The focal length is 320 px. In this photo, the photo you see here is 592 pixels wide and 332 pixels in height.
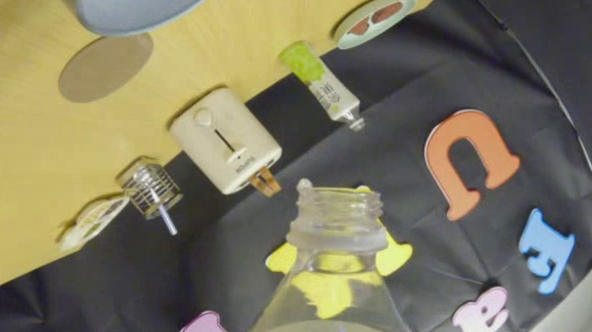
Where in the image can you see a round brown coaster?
[106, 67]

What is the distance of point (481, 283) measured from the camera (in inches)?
33.59

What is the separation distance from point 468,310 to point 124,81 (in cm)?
115.0

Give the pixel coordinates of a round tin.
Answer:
(375, 19)

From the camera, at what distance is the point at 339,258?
96 mm

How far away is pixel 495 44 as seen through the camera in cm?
77.0

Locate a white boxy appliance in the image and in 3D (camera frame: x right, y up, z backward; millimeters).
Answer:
[225, 139], at (-106, 48, -485)

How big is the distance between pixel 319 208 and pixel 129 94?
1.418 ft

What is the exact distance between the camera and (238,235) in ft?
2.62

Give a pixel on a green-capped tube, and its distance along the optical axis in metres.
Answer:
(323, 82), 0.525 metres

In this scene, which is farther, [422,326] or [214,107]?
[422,326]

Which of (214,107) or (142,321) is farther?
(142,321)

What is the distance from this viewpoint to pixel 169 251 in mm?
785

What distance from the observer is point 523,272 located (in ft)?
2.84

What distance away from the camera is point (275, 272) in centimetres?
81.4

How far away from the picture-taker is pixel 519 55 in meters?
0.77

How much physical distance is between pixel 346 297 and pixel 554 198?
1.15 m

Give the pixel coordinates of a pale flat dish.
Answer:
(91, 223)

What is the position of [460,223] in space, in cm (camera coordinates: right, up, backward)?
(47.2, -17.3, -83.2)

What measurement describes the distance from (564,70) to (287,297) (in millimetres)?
1086

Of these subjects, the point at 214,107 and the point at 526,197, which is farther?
the point at 526,197

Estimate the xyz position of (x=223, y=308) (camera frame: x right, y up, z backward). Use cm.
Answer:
(-21.4, -44.3, -80.6)
